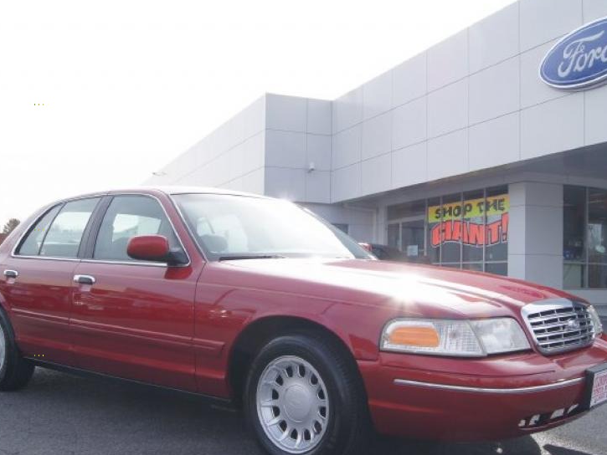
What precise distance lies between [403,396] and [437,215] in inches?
667

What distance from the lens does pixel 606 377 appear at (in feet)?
10.8

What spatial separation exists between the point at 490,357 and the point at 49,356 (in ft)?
10.5

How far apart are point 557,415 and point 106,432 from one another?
2.64 metres

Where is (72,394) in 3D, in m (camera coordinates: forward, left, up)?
(5.10, 1.84, -1.33)

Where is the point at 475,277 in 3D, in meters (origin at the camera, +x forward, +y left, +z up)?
(3.74, -0.99, -0.29)

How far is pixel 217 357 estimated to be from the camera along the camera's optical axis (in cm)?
354

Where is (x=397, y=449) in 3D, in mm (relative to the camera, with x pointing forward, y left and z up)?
(3730, -545, -1293)

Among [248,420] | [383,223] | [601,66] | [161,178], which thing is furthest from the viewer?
[161,178]

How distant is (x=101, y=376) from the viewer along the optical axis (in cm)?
426

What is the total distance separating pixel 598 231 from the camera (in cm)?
1736

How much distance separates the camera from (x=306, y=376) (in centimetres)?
327

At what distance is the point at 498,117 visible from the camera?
1489cm

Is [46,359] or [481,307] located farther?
[46,359]

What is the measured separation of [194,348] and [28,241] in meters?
2.33

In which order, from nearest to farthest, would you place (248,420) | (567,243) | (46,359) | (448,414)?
(448,414) < (248,420) < (46,359) < (567,243)

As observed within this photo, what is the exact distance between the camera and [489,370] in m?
2.84

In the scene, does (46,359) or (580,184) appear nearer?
(46,359)

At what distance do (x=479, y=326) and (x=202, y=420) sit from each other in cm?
218

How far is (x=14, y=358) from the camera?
4.93 metres

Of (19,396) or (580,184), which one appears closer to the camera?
(19,396)

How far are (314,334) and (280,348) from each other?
7.5 inches

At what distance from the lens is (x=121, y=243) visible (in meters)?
4.39
